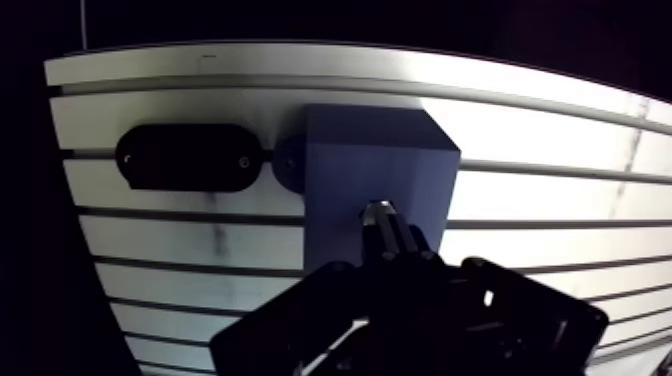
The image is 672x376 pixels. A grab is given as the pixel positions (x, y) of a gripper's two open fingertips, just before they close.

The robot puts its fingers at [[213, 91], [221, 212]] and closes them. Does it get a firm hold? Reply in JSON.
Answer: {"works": true}

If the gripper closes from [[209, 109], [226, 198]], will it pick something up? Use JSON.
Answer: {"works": true}

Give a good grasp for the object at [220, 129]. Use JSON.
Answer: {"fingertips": [[168, 91], [186, 211]]}

